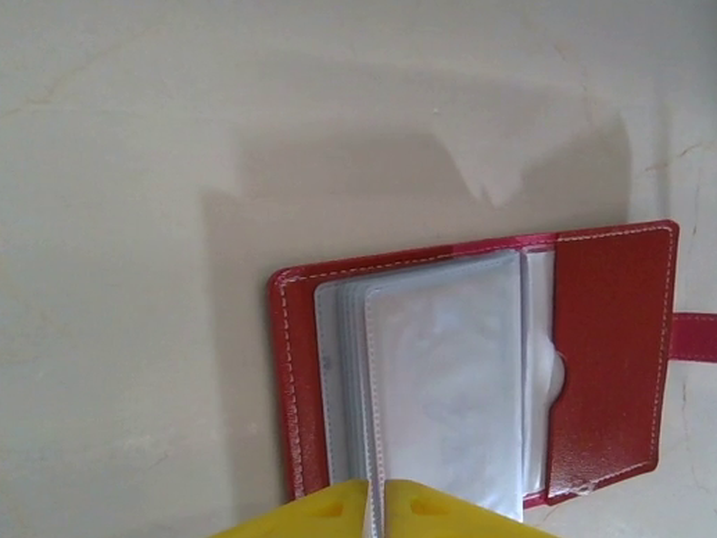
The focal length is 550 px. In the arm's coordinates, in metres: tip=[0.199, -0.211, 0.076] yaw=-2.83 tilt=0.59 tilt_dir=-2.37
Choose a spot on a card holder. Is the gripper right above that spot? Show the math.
Card holder: pixel (612, 359)
Going straight down, the gripper lands at: (259, 400)
Error right in the picture ≈ 0.132 m
Error up in the picture ≈ -0.008 m (measured parallel to the ground, though from here the point appears above the landing spot)
Picture right, in the arm's axes = (cos(yaw), sin(yaw)) = (cos(-2.83), sin(-2.83)) = (-0.952, -0.307)
Picture up, in the arm's axes = (-sin(yaw), cos(yaw)) = (0.307, -0.952)
Move = error right × picture right + error up × picture up = 0.132 × (-0.952, -0.307) + (-0.008) × (0.307, -0.952) = (-0.128, -0.033) m
New position = tip + move = (0.199, -0.211) + (-0.128, -0.033) = (0.071, -0.244) m
Length of the move = √((-0.128)² + (-0.033)²) = 0.132 m
Lined up (within 0.02 m)? 0.132 ≥ 0.02, so no
